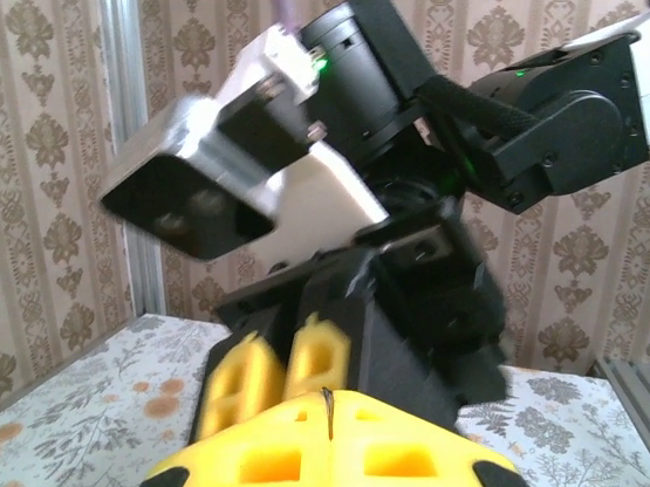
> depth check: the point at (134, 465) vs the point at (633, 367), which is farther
The point at (633, 367)
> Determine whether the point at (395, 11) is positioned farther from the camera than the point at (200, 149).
Yes
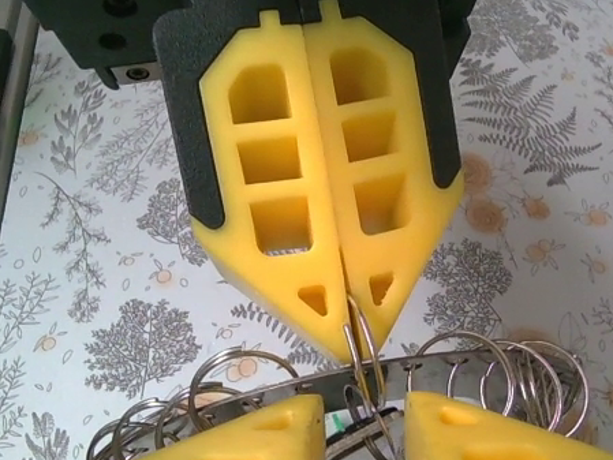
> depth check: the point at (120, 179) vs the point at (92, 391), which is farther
The point at (120, 179)
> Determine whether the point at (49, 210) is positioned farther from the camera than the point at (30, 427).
Yes
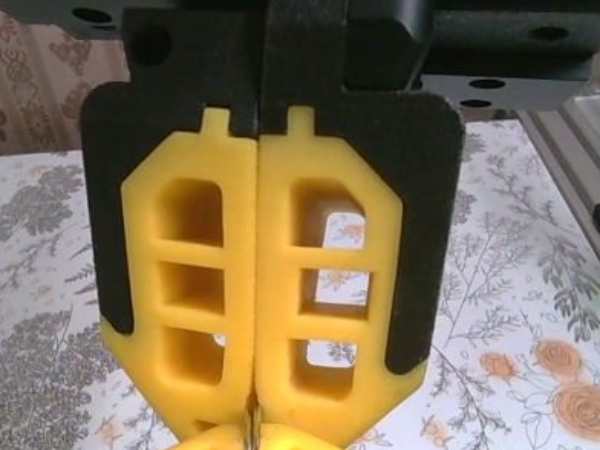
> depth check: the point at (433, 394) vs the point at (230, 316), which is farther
The point at (433, 394)
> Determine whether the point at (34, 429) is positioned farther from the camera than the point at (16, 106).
No
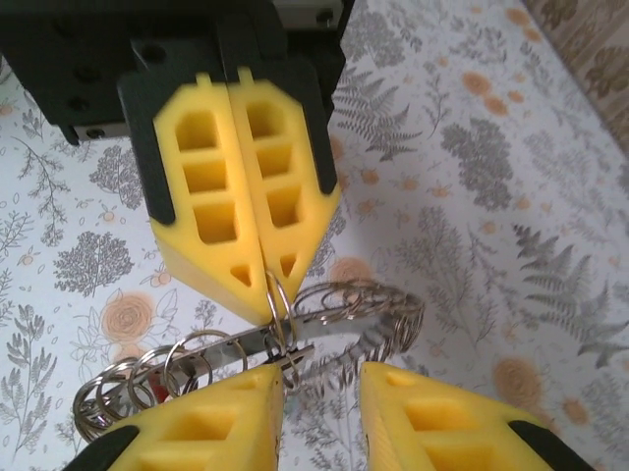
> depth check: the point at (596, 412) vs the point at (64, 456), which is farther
The point at (596, 412)
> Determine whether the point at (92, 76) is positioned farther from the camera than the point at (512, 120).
No
